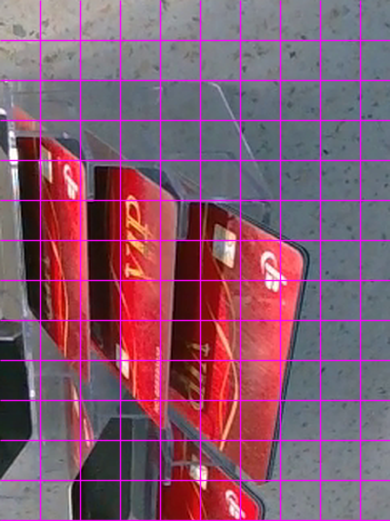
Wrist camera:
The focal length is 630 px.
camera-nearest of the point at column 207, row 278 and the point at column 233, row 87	point at column 207, row 278
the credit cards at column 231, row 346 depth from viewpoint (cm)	19
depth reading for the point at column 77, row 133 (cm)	19
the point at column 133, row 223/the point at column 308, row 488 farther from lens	point at column 308, row 488
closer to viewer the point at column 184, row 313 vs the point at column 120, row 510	point at column 184, row 313
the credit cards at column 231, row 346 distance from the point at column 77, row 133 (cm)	8
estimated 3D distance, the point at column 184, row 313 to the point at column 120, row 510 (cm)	13
